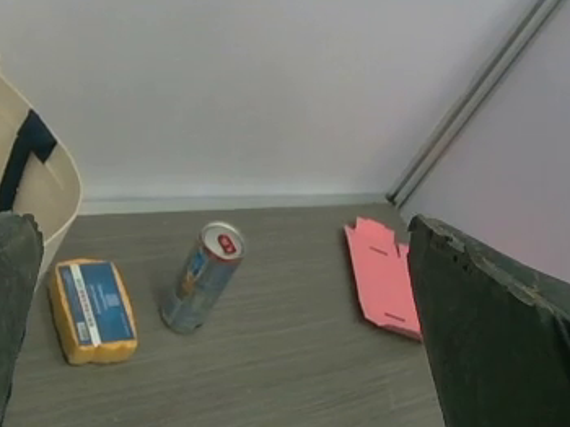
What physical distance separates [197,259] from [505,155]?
0.554m

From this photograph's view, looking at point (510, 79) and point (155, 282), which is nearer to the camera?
point (155, 282)

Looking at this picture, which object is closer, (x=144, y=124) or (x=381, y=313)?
(x=144, y=124)

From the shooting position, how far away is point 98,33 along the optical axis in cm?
63.5

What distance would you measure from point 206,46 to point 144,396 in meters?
0.384

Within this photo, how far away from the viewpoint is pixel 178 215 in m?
0.860

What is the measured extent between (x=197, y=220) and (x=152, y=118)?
6.74 inches

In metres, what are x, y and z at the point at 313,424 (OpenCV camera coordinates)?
(0.030, 0.230, 0.730)

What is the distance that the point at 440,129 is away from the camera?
1069mm

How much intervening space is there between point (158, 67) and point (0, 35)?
17.9 centimetres

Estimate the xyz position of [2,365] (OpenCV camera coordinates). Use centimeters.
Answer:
(-5.6, 3.0, 12.5)

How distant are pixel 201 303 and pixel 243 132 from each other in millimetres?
259

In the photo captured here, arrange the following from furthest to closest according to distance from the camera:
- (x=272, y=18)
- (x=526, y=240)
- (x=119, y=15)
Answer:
(x=526, y=240), (x=272, y=18), (x=119, y=15)

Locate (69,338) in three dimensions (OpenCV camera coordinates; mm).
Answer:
(-215, 123, 634)

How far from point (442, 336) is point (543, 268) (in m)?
0.898

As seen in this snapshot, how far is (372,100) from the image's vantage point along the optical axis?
3.066ft

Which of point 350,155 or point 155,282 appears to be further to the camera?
point 350,155

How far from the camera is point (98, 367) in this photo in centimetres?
65.4

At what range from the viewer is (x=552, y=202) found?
0.943 metres

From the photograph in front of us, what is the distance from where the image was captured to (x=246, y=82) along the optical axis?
78.8cm

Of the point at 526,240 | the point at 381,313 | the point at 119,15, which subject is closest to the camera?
the point at 119,15

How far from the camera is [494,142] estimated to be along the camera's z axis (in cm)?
101.1

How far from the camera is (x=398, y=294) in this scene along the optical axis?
3.095ft
